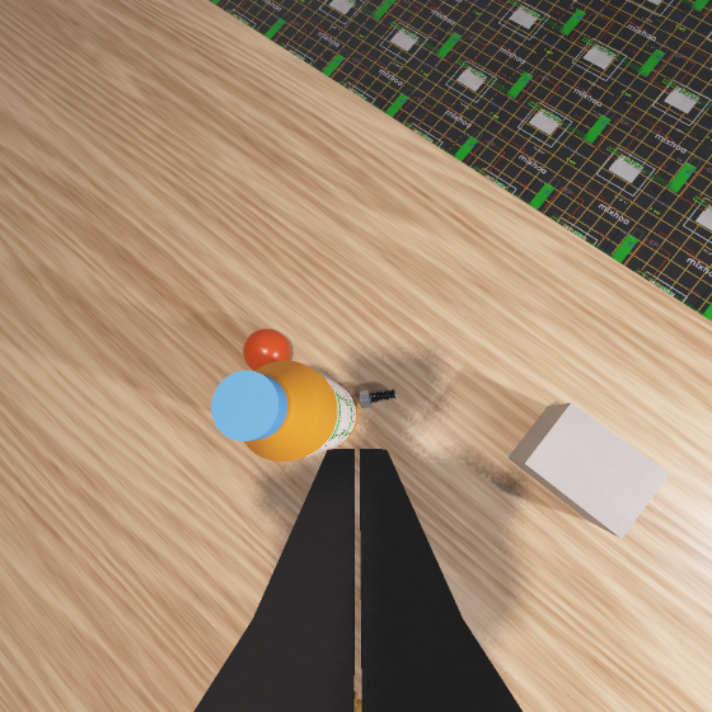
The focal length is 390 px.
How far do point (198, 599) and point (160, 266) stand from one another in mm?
302

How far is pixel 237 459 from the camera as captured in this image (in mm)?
343

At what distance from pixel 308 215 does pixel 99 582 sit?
376 mm

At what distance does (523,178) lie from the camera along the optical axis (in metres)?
1.029

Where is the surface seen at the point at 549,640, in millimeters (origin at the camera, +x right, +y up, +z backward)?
(144, -211, -292)

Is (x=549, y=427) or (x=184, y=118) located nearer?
(x=549, y=427)

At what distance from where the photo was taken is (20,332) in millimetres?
391

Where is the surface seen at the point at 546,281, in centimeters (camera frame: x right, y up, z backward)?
(16.3, 6.4, -33.7)

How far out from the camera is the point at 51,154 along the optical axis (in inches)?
16.70

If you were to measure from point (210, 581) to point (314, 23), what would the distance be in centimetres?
147.7

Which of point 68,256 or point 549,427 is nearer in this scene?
point 549,427

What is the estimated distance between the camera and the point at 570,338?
0.327 meters

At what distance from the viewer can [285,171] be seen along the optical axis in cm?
38.6

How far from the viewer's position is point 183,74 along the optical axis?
42.1 cm

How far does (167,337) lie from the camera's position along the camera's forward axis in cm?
37.1

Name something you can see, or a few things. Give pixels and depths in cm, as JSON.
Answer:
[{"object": "ball", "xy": [266, 347], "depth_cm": 31.6}, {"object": "bottle", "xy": [265, 411], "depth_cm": 16.6}, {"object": "block", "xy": [589, 467], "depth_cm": 26.7}, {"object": "bolt", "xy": [374, 397], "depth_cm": 32.7}]

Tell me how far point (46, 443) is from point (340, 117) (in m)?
0.420

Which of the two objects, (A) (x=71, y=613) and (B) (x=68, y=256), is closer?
(A) (x=71, y=613)
